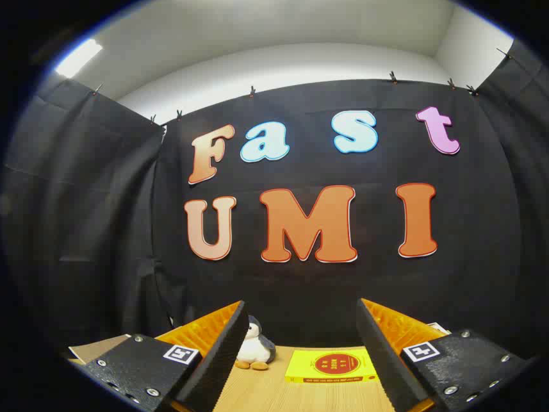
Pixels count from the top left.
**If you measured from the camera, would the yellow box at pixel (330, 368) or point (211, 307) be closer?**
The yellow box at pixel (330, 368)

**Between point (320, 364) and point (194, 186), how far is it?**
101.1 cm

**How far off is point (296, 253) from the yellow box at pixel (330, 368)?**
48.1 cm

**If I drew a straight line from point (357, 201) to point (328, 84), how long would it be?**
73.1 cm

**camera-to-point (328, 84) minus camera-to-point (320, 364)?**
48.0 cm

